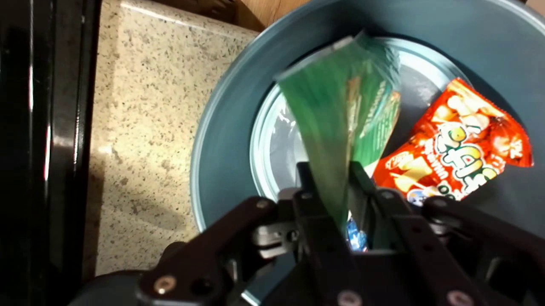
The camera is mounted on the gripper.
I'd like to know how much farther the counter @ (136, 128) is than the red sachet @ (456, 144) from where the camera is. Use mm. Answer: 73 millimeters
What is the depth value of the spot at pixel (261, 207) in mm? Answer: 118 millimeters
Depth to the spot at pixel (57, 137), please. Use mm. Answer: 306 millimeters
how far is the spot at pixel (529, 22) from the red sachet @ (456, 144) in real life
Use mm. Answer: 112 millimeters
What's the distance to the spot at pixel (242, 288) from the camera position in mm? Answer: 109 millimeters
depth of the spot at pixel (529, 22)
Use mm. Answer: 190 millimeters
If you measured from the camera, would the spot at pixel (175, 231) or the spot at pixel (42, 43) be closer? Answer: the spot at pixel (42, 43)
